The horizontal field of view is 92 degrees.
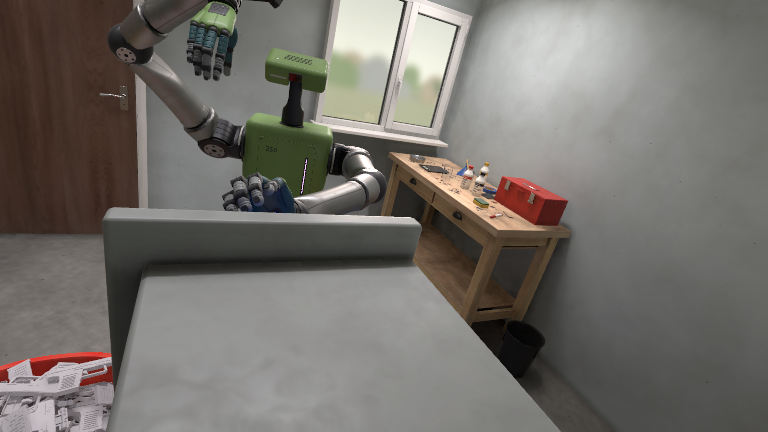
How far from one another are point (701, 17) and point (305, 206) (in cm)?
220.4

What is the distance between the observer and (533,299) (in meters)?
2.616

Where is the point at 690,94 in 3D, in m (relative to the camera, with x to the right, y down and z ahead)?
(1.499, -0.594, 1.818)

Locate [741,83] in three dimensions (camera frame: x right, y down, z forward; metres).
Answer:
(1.585, -0.587, 1.648)

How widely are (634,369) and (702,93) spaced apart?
144.2cm

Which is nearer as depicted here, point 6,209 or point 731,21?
point 731,21

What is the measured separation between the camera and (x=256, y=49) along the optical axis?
2.676 meters

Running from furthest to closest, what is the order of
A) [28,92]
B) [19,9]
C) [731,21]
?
[28,92] → [19,9] → [731,21]

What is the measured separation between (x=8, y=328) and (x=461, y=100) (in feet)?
11.167

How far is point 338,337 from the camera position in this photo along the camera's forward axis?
32.2 cm

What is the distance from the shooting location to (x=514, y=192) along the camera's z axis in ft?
8.059

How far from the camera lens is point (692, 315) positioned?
1.783m

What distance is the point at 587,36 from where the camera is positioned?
2.312 m

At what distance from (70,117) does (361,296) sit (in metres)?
2.846

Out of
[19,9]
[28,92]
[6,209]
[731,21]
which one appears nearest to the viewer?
[731,21]

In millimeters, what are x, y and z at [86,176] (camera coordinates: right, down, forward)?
(-2007, -266, 2508)

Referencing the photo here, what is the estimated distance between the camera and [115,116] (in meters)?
2.428

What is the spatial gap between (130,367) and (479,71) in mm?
3384

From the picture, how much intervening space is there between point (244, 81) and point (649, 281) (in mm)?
2873

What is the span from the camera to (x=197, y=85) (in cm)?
262.7

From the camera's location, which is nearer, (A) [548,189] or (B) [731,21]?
(B) [731,21]

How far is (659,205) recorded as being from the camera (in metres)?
1.924

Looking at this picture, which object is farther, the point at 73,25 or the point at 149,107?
the point at 149,107
